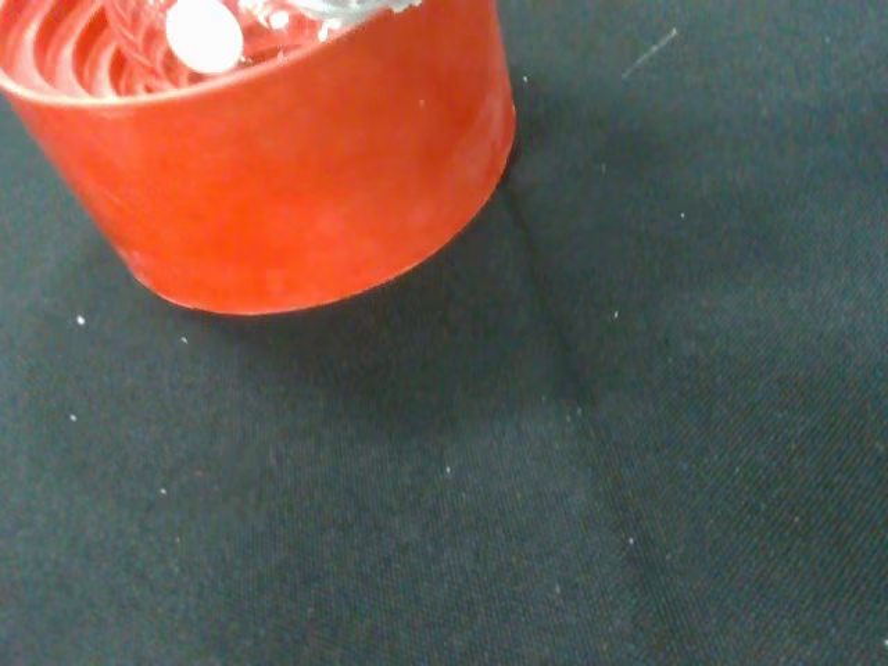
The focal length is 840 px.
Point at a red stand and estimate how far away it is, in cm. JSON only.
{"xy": [292, 167], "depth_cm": 13.8}
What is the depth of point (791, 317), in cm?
13.6
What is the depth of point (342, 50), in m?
0.128
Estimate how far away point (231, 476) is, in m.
0.140
